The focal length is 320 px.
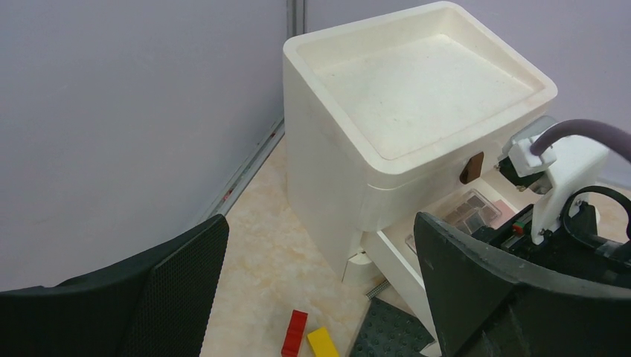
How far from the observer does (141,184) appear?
411 millimetres

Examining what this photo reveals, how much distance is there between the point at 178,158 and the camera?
46.8cm

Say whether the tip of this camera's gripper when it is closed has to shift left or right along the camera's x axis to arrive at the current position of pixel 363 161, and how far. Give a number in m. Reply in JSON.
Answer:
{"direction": "right", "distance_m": 0.037}

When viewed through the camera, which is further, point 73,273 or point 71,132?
point 73,273

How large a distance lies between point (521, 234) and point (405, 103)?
0.175 meters

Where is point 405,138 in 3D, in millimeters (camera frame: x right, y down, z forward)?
(82, -39, 312)

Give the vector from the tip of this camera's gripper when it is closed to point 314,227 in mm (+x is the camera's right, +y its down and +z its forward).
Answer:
(-9, 53, 325)

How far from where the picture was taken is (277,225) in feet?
1.707

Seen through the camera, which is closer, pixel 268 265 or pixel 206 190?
pixel 268 265

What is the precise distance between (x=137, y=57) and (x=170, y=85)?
0.060 meters

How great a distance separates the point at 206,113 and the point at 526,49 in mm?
539

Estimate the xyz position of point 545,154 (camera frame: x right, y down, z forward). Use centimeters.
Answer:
(14.1, -1.5, 20.0)

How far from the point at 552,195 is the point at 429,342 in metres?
0.279

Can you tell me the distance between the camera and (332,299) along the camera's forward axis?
44.9 centimetres

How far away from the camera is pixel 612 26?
473mm

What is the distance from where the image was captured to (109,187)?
366mm

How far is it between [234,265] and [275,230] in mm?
82

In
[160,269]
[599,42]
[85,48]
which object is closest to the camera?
[160,269]

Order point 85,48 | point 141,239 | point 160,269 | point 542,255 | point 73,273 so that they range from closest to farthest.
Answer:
point 160,269 → point 542,255 → point 85,48 → point 73,273 → point 141,239

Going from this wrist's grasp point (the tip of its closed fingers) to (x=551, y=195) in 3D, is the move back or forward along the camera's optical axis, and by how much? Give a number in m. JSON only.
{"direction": "forward", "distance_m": 0.065}

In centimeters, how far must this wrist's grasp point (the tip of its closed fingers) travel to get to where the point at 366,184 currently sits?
14.6

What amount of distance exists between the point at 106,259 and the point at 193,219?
167 millimetres

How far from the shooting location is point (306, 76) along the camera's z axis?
0.320 metres

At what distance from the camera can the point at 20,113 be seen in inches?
10.18

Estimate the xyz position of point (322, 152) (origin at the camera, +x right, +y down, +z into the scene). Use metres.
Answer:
(0.002, -0.028, 0.346)

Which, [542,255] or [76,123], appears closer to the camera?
[542,255]

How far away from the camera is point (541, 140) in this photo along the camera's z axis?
0.195 metres
